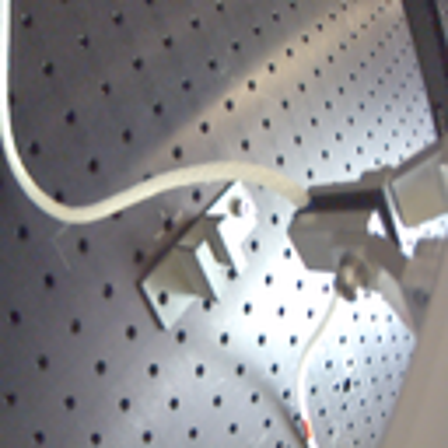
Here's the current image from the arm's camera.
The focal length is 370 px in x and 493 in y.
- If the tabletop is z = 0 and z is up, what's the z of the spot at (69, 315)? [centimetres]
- The spot at (69, 315) is 0.0 centimeters above the tabletop.
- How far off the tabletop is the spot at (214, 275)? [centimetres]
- Measured up from the tabletop, the spot at (214, 275) is at 2.9 centimeters.
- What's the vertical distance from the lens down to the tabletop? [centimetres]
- The camera is 20.3 centimeters above the tabletop.
